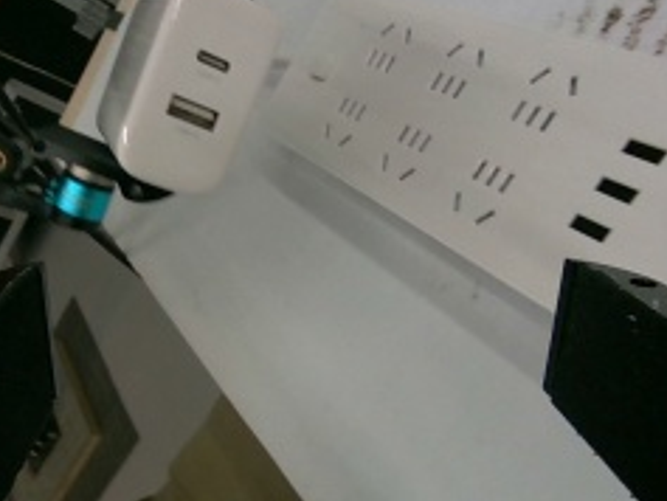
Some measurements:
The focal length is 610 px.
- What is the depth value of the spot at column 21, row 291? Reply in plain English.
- Somewhere near 8.5 centimeters.
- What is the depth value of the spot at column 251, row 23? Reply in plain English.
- Somewhere near 13.4 centimeters.
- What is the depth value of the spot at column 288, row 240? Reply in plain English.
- Somewhere near 33.4 centimeters.
